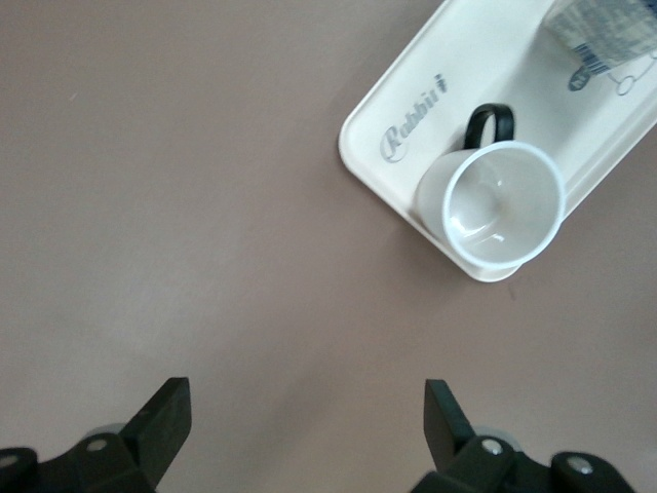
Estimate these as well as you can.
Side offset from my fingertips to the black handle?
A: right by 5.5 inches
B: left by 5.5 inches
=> A
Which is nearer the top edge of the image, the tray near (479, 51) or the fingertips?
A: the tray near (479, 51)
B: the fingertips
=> A
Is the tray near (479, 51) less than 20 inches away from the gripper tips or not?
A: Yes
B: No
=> A
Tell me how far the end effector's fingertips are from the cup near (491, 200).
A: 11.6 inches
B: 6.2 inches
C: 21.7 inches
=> A
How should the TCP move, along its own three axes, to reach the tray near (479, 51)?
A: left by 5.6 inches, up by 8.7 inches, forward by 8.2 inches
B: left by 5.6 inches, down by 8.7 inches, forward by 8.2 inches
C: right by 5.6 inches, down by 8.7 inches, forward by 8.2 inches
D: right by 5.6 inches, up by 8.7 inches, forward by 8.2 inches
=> D
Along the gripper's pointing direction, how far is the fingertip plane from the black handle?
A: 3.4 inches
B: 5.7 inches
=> B
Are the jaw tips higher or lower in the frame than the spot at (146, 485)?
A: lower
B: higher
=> B
